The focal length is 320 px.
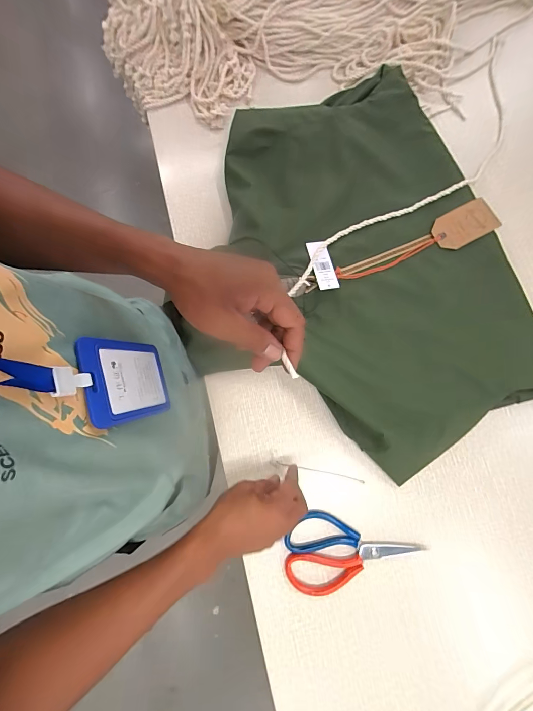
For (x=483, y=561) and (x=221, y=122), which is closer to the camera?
(x=483, y=561)

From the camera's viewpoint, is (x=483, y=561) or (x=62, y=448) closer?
(x=62, y=448)

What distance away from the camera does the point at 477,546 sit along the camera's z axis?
453 millimetres

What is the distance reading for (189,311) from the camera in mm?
257

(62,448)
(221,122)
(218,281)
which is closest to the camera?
(62,448)

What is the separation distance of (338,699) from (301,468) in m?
0.288

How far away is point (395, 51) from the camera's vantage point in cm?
60.2

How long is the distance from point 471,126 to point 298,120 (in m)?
0.329

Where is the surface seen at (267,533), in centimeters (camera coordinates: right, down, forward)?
(0.1, 20.2, 36.8)

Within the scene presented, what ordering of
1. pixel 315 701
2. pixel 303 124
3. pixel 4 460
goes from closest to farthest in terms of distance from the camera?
pixel 4 460, pixel 315 701, pixel 303 124

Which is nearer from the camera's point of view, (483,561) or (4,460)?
(4,460)

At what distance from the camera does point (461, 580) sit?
17.56 inches

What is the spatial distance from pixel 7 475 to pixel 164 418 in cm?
16.1

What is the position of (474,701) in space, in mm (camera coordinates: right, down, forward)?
(270, 448, 420)

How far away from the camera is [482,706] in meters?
0.419

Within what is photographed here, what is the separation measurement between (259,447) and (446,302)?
0.358 metres

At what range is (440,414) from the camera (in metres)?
0.449

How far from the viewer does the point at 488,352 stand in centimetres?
47.8

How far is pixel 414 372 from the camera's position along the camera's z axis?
1.531 feet

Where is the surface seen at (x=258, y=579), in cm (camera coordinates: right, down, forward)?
(-1.1, 30.7, 44.5)

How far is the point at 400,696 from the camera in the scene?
16.65 inches

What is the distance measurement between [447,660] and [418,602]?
0.074 metres

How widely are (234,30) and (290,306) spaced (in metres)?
0.652
